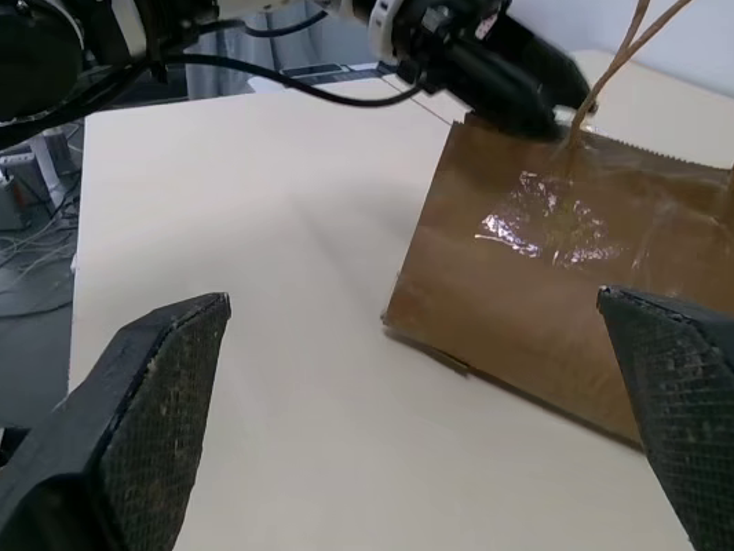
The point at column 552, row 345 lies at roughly 28 cm from the camera.
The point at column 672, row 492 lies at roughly 8 cm from the camera.
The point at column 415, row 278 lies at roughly 31 cm from the camera.
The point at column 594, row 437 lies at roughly 28 cm from the camera.
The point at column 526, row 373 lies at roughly 29 cm from the camera.
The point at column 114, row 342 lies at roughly 7 cm from the camera.
